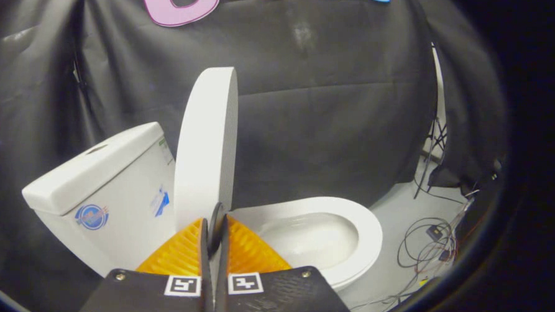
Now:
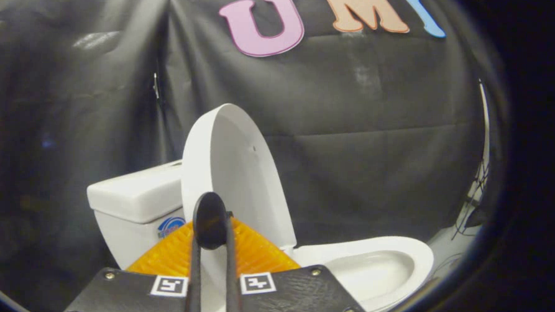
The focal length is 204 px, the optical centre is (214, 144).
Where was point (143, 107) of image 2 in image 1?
[65, 95]
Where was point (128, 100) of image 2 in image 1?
[50, 92]
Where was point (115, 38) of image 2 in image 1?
[29, 35]
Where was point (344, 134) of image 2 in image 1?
[264, 95]
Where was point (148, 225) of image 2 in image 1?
[66, 216]
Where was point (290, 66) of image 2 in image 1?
[206, 32]
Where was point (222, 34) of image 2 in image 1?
[138, 9]
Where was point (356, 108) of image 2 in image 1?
[275, 69]
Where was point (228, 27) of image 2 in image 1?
[143, 2]
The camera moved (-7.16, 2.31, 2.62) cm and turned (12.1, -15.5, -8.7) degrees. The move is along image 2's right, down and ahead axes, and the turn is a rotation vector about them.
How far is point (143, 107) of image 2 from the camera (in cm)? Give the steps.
Match in image 1: (65, 95)
Lens distortion: too large to triangulate
Depth ≈ 63.8 cm
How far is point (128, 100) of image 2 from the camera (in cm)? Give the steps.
Match in image 1: (50, 92)
Lens distortion: too large to triangulate
Depth ≈ 59.1 cm
